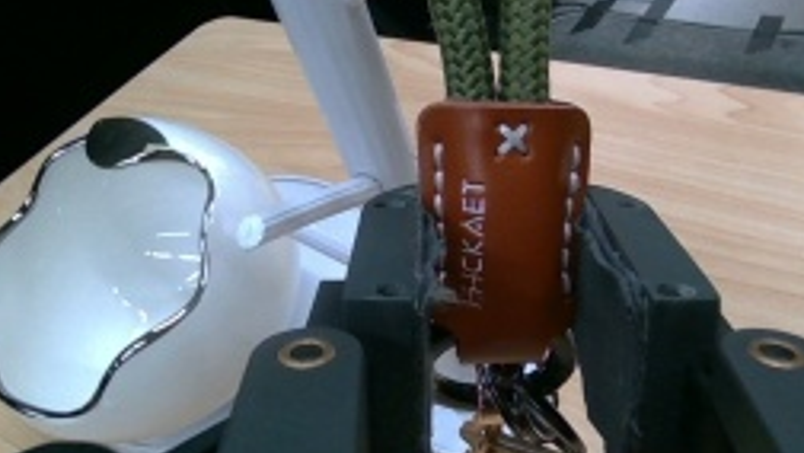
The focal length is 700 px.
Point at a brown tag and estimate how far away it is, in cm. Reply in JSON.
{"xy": [499, 151], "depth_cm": 9.2}
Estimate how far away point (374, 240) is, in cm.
8.7
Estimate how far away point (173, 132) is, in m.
0.274
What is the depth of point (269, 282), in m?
0.267
